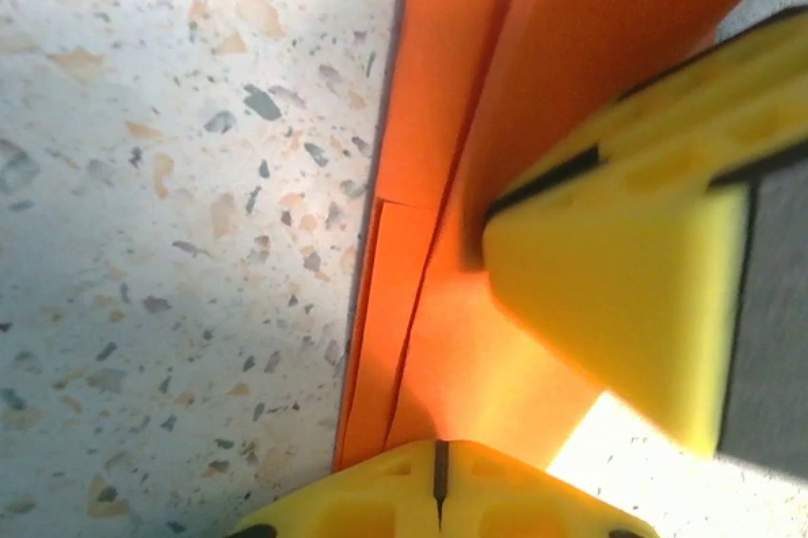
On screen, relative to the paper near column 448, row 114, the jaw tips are lower.
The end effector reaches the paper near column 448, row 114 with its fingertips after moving 0.0 inches right, 2.3 inches up and 0.7 inches forward.
